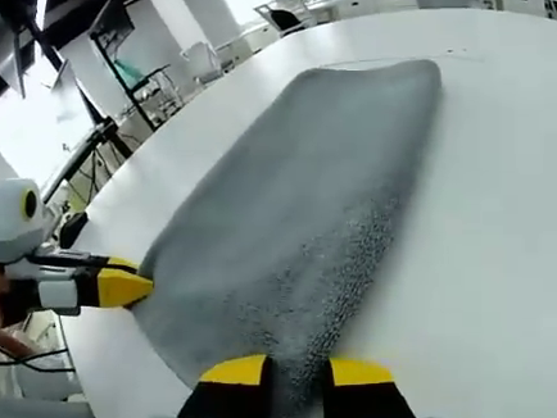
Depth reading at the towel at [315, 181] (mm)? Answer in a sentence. The camera sees the towel at [315, 181] at a depth of 180 mm.
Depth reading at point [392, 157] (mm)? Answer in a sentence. The camera sees point [392, 157] at a depth of 166 mm.
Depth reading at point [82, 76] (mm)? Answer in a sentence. The camera sees point [82, 76] at a depth of 3304 mm.
